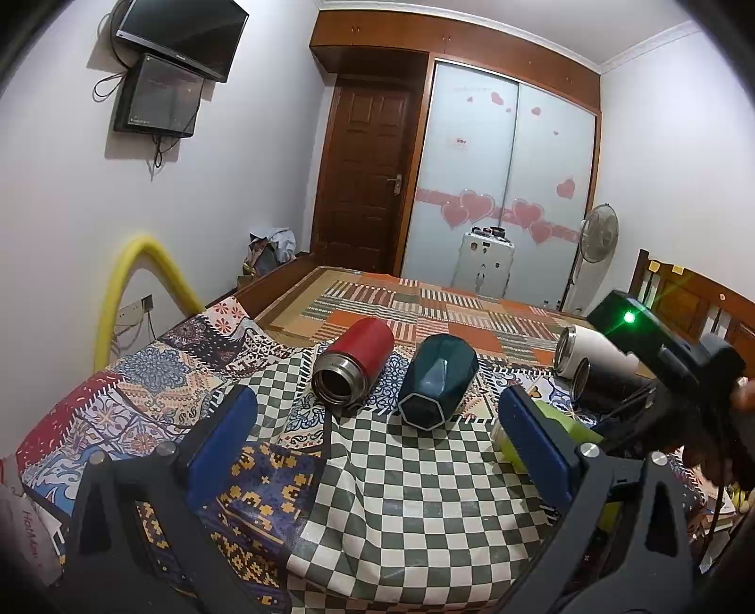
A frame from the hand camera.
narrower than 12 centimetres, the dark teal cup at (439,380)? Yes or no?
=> yes
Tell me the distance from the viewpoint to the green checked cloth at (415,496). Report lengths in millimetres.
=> 180 millimetres
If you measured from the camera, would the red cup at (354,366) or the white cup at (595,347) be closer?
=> the red cup
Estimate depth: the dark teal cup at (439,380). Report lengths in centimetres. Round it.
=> 24 centimetres
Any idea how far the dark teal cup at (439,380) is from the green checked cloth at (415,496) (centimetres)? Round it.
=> 10 centimetres
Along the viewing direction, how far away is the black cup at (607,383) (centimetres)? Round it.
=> 27 centimetres
